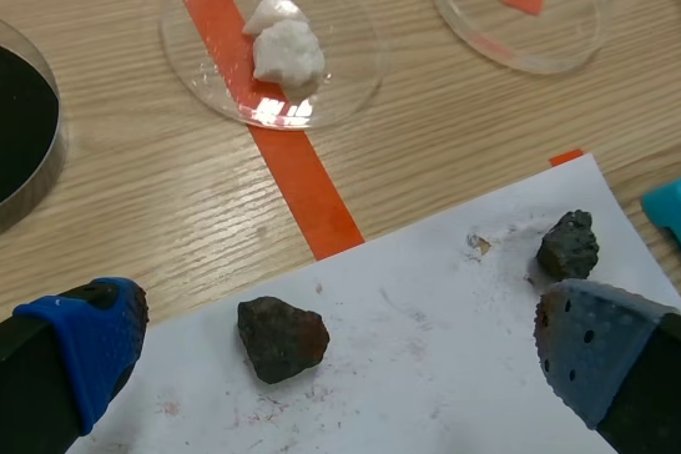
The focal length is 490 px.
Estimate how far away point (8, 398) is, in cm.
7.2
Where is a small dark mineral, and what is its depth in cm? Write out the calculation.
Position in the image: (286, 338)
Edges: (268, 297), (299, 372)
Apparent size = sqrt((299 - 268)**2 + (372 - 297)**2) = 81 px
Real size ~ 2.4 cm
Depth = focal length * real size / apparent size = 490 * 2.4 / 81 = 14.5 cm
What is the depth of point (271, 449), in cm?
14.6
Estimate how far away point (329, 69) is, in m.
0.200
